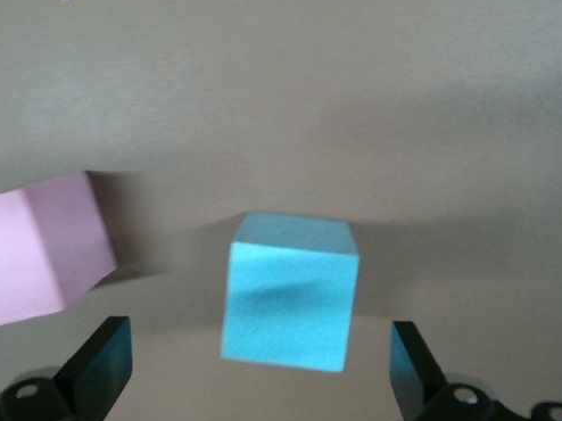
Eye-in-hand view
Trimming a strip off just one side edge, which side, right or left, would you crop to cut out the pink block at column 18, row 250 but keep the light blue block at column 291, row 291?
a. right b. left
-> b
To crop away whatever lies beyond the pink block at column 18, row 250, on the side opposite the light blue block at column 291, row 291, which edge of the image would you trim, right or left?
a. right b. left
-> b
